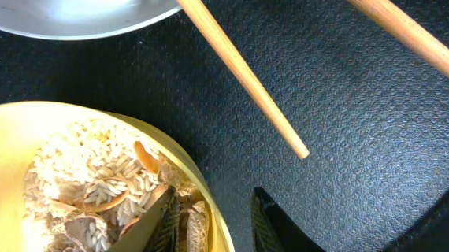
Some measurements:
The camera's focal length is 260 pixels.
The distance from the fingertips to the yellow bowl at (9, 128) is 0.08 m.
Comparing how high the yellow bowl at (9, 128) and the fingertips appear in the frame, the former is higher.
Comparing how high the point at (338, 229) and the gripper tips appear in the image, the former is lower.
